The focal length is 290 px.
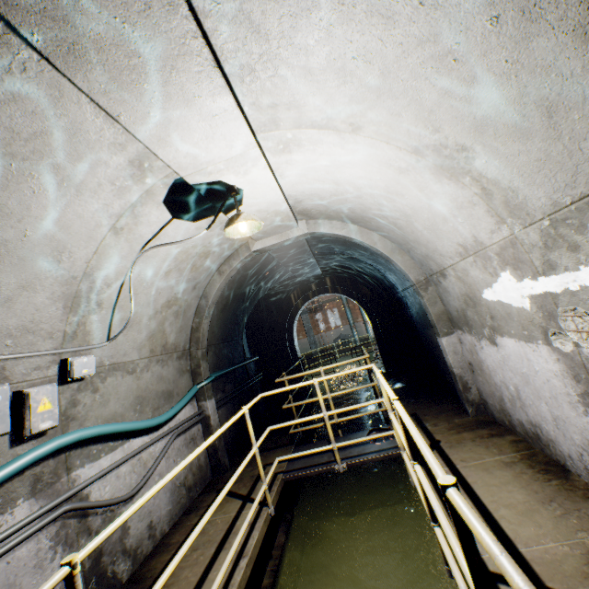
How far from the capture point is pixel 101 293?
130 inches

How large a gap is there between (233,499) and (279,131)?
15.4ft

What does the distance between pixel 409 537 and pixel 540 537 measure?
218cm

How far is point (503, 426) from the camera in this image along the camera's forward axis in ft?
13.0

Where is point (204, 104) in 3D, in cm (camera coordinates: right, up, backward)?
(-66, 139, -215)

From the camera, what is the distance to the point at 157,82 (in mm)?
1886

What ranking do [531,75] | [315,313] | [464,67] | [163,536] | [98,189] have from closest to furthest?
[531,75] → [464,67] → [98,189] → [163,536] → [315,313]

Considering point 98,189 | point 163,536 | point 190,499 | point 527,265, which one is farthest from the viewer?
point 190,499

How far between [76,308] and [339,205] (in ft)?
11.6

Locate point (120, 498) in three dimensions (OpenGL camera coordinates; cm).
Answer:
(-189, -221, -319)

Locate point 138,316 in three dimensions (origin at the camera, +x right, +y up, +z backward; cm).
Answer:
(-211, -29, -399)

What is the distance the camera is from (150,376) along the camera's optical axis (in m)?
4.27

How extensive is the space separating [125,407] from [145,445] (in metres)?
0.56

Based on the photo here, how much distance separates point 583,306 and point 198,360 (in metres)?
5.12

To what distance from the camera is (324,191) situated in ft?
13.1

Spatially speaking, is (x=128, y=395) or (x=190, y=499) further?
(x=190, y=499)

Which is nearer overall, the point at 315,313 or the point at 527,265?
the point at 527,265

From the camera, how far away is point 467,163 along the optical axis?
87.2 inches

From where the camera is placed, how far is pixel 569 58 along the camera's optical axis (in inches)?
50.1

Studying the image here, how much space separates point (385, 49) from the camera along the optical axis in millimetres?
1737

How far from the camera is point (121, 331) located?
3506 mm

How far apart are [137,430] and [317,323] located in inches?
928

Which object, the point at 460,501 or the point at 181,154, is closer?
the point at 460,501
